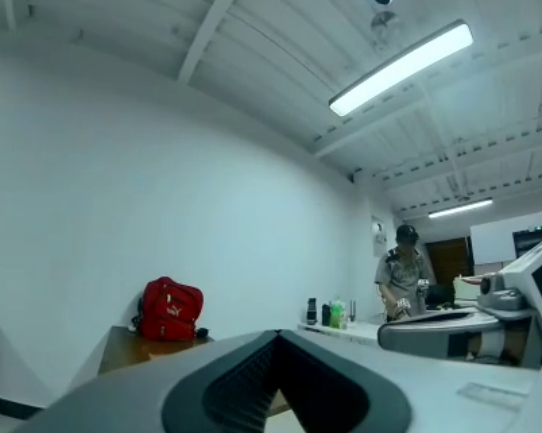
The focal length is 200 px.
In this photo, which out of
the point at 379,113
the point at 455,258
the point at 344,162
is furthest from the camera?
the point at 455,258

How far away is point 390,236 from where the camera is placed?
3.024 metres

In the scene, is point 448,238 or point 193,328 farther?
point 448,238

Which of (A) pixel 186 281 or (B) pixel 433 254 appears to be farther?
(B) pixel 433 254

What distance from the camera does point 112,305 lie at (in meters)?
0.940

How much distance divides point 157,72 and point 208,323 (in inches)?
81.78

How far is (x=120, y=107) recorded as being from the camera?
1.204 metres

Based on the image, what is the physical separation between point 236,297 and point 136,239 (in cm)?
81.9

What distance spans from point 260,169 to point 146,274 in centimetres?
131.5

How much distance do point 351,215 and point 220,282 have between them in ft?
6.926

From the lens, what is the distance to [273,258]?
5.761 ft

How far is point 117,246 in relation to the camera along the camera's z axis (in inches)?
41.29

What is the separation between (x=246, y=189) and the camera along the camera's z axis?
1.748 m

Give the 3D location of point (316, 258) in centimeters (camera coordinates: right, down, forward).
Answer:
(48.4, 44.3, 210.7)

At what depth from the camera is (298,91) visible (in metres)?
1.830

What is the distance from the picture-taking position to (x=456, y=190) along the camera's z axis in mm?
3183

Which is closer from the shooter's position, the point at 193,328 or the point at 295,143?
the point at 193,328

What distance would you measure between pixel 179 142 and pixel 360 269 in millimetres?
2486

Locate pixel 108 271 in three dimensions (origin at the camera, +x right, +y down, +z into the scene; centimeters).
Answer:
(-95.7, 30.8, 97.8)

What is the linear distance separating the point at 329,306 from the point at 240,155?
157.3 cm

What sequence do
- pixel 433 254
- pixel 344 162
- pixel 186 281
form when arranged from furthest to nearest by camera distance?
pixel 433 254
pixel 344 162
pixel 186 281

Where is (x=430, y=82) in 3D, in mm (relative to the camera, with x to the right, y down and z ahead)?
(1487, -1291, 1458)

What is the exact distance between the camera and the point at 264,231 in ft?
5.808
